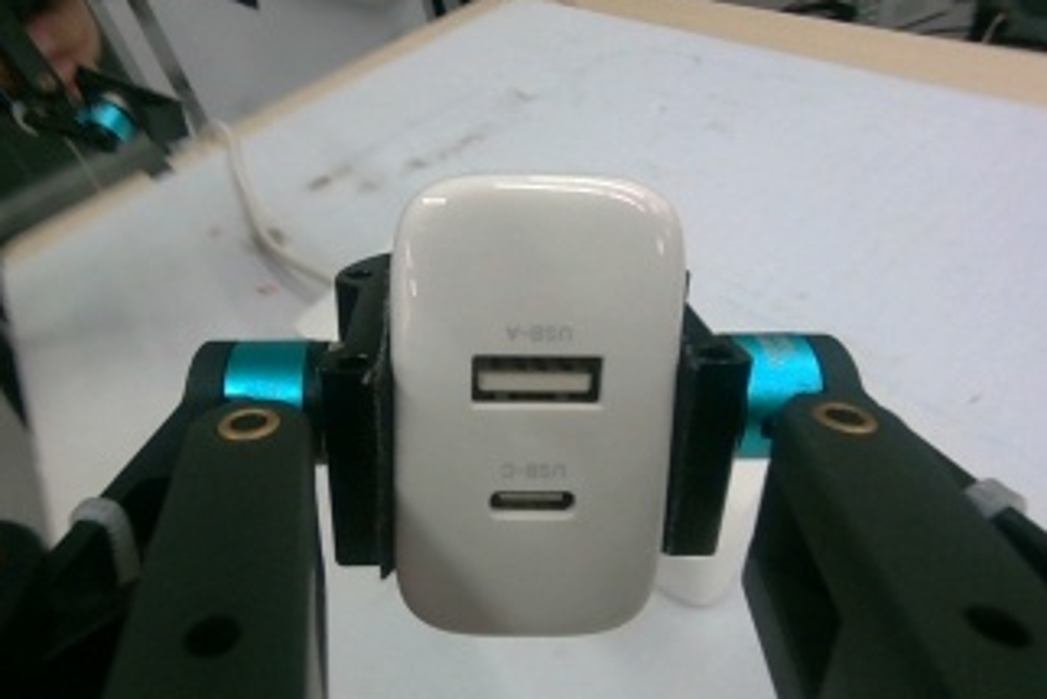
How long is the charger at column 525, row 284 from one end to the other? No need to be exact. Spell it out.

six centimetres

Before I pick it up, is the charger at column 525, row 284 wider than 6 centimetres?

no

